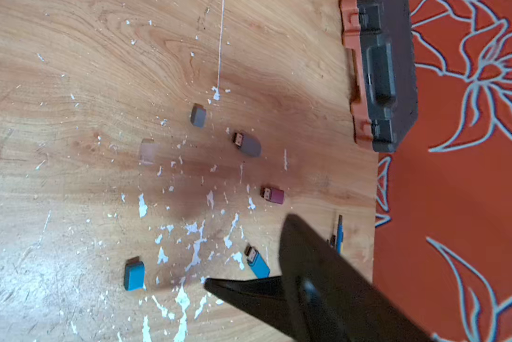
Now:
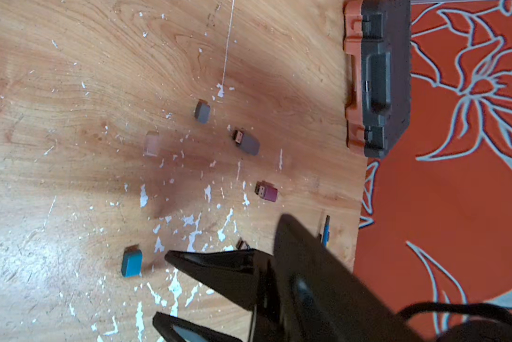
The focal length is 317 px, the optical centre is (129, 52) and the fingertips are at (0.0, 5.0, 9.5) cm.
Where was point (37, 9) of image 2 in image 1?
[20, 24]
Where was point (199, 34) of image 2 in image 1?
[190, 38]
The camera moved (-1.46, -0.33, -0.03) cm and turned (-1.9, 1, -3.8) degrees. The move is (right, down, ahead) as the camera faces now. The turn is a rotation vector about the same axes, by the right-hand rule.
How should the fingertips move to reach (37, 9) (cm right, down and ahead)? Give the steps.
Same point in image 1: (20, 24)
Lens distortion: small
With the camera's turn undone = (20, 24) rotated by (1.9, -1, 3.8) degrees = (16, 6)
Parallax in x = 16 - 37 = -21 px
Pixels from centre = 16 - 129 = -113 px
Depth = (focal length · move right - pixels from centre · move ahead) / parallax = (317 · (-1.46) - (-113) · (-0.03)) / (-21) = (-462.82 - 3.39) / (-21) = -466.21 / (-21) = 22.2 cm
Right of the camera ≈ -6.5 cm
Down from the camera ≈ -2.8 cm
From the fingertips = (right, down, depth) - fingertips = (-6.5, -2.8, 22.2) - (0.0, 5.0, 9.5) = (-6.5, -7.8, 12.7) cm
Between the fingers? no
